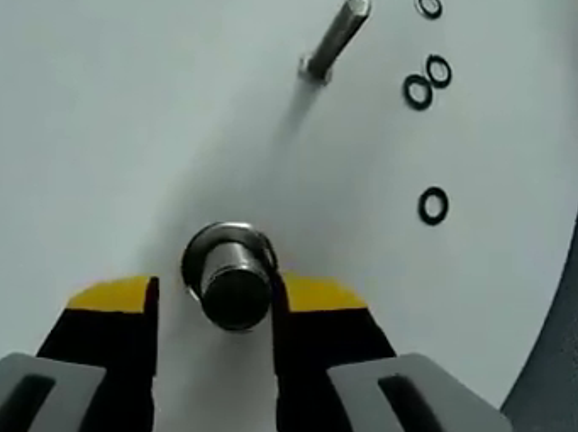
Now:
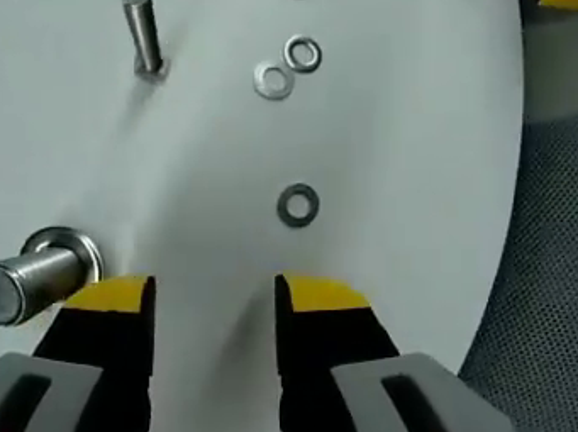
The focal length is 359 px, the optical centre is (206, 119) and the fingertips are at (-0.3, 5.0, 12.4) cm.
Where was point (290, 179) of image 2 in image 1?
[429, 181]
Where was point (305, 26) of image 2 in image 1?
[437, 44]
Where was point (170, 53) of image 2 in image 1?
[330, 60]
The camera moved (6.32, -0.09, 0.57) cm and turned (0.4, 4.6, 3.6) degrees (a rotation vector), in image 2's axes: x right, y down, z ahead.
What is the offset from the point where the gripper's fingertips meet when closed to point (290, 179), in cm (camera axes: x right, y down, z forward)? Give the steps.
In image 1: (429, 181)
Lens distortion: too large to triangulate
Depth by eye ≈ 15.7 cm
Right of the camera = (x − centre x) × depth ÷ focal length = (290 − 206) × 15.7 ÷ 359 = 3.7 cm
Down from the camera = (y − centre y) × depth ÷ focal length = (179 − 119) × 15.7 ÷ 359 = 2.6 cm
Offset = (right, down, depth) − fingertips = (3.7, 2.6, 15.7) − (-0.3, 5.0, 12.4) = (4.0, -2.4, 3.3) cm
If I closed now, would that point be between the fingertips? no
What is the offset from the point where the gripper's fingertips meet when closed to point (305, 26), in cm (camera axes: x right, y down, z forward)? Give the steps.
In image 1: (437, 44)
Lens distortion: too large to triangulate
Depth by eye ≈ 17.5 cm
Right of the camera ≈ 5.1 cm
Down from the camera ≈ -4.8 cm
Offset = (right, down, depth) − fingertips = (5.1, -4.8, 17.5) − (-0.3, 5.0, 12.4) = (5.4, -9.8, 5.1) cm
If I closed now, would that point be between the fingertips? no
